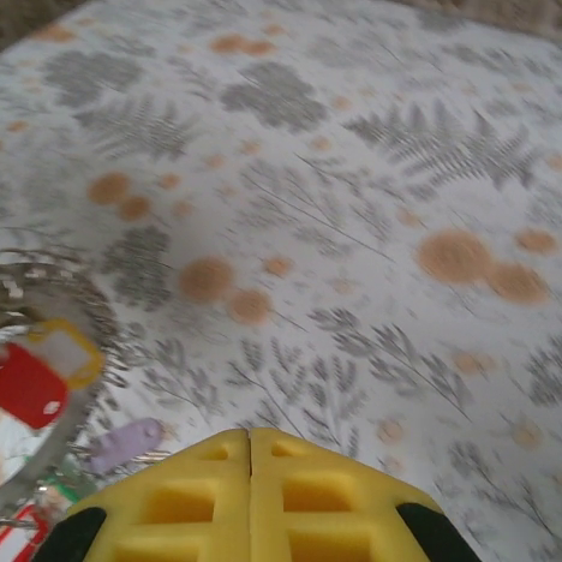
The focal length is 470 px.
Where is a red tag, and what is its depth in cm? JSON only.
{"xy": [22, 386], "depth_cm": 18.3}
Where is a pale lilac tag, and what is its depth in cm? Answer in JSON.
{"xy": [126, 442], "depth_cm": 28.2}
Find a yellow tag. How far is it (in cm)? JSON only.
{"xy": [70, 347], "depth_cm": 19.8}
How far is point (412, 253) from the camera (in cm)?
32.5
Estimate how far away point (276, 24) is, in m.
0.541
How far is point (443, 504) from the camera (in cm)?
23.5
